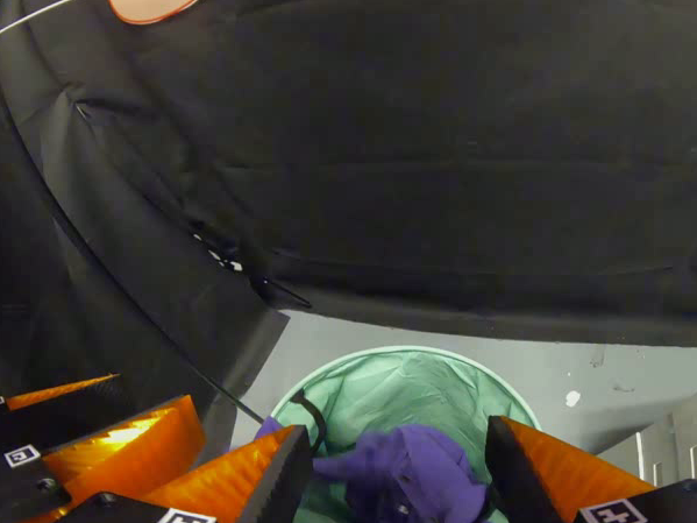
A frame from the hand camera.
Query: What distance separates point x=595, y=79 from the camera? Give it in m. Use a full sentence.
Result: The camera is separated from point x=595, y=79 by 0.439 m.
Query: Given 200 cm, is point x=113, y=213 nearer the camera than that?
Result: Yep.
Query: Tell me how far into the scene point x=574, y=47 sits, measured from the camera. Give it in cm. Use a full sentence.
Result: From where the picture was taken, point x=574, y=47 is about 41.1 cm away.
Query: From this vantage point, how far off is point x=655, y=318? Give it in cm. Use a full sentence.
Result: The distance between the lens and point x=655, y=318 is 76.7 cm.
